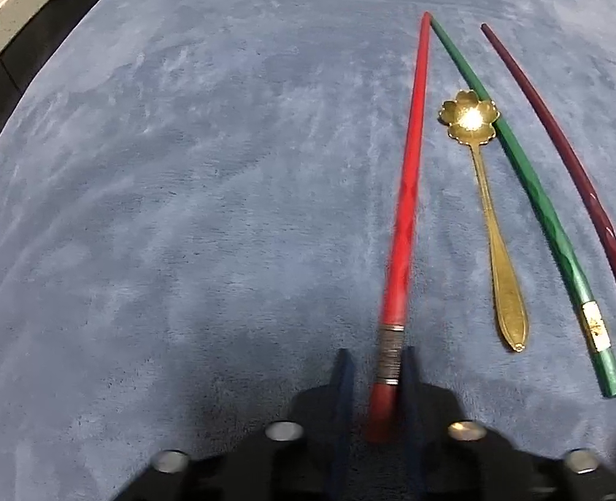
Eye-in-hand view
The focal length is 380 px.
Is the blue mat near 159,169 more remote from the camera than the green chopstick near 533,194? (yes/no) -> Yes.
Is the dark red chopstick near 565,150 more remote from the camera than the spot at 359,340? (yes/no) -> Yes.
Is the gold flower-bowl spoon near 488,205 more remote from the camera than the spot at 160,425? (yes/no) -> Yes.
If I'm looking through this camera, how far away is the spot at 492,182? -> I'd estimate 14.7 cm.
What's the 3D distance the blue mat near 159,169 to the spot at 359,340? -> It comes to 11.7 cm.
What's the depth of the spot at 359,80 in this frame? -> Maybe 17.7 cm.
